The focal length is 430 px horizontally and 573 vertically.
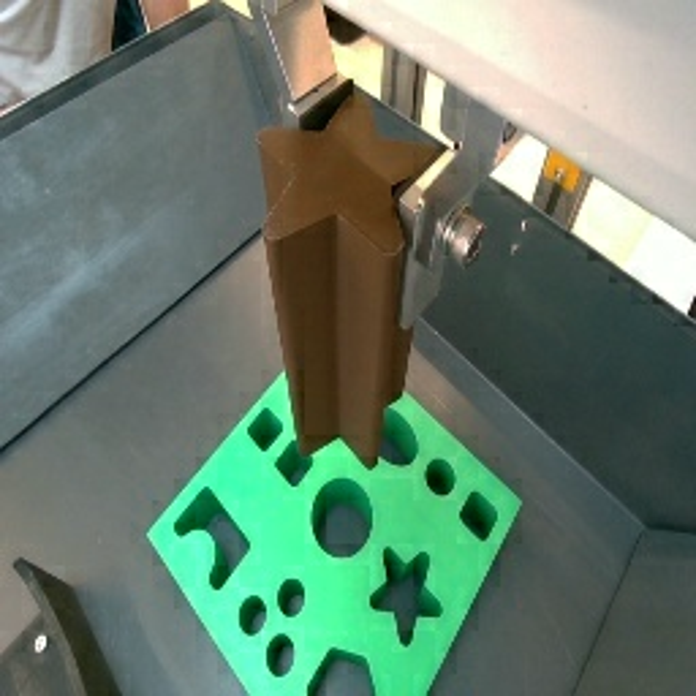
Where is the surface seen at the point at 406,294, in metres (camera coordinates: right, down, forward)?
(0.019, -0.011, 0.121)

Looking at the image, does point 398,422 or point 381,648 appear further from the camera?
point 398,422

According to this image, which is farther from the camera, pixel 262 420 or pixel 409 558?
pixel 262 420

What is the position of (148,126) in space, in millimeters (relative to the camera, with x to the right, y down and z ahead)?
(-234, -203, 513)

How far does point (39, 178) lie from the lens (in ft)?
1.51

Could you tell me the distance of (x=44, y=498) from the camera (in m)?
0.42

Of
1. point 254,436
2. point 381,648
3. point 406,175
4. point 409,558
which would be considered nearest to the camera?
point 406,175

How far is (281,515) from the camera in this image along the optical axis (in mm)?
361

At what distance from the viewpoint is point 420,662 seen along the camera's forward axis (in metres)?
0.31

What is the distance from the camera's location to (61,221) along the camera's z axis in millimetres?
470

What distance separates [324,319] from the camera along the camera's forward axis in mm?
136

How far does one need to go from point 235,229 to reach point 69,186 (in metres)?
0.19

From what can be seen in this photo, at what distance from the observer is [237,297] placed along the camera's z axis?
0.54 meters

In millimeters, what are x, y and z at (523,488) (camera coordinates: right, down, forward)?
(182, 104, 419)

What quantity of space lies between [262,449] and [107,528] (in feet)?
0.52

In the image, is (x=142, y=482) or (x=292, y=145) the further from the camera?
(x=142, y=482)

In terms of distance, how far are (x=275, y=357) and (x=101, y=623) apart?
25.4 cm

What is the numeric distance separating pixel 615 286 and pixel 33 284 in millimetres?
567

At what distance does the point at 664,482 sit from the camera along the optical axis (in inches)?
14.52

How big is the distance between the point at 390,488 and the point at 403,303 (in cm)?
26.9

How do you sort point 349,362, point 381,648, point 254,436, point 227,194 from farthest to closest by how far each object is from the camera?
point 227,194 → point 254,436 → point 381,648 → point 349,362

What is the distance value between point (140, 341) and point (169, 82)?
0.24 meters

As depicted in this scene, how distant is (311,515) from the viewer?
1.193ft
